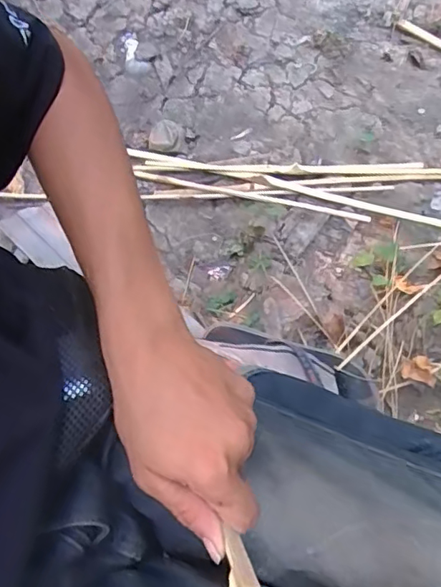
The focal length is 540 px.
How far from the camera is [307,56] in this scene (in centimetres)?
101.2

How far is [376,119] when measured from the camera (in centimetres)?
98.2

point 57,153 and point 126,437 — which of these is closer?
point 126,437

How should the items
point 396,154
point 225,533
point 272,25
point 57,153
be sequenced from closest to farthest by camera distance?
point 225,533
point 57,153
point 396,154
point 272,25

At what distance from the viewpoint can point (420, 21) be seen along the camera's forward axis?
103.9cm

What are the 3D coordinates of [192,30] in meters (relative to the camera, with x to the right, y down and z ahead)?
(-0.054, -0.517, 1.023)

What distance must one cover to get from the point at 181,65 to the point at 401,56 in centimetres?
43.4

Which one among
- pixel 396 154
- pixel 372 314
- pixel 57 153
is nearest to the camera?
pixel 57 153

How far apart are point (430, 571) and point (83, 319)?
1.010 feet

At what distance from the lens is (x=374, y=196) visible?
0.915m

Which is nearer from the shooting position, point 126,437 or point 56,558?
point 126,437

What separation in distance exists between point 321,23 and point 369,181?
381mm

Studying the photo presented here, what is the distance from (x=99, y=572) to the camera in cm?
42.9

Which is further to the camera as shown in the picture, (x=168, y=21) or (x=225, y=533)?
(x=168, y=21)

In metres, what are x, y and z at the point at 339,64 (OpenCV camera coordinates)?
(0.232, -0.447, 1.018)

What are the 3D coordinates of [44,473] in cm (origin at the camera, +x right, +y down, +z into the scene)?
(-11.9, 12.0, 38.0)

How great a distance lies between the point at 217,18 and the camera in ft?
3.438

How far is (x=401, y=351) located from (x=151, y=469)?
1.931 feet

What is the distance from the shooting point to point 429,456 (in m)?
0.453

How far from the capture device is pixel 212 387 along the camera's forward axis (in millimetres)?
344

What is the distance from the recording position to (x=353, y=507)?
38.7 cm

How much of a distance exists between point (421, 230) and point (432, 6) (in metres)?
0.519

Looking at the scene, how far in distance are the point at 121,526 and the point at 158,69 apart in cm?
82.9
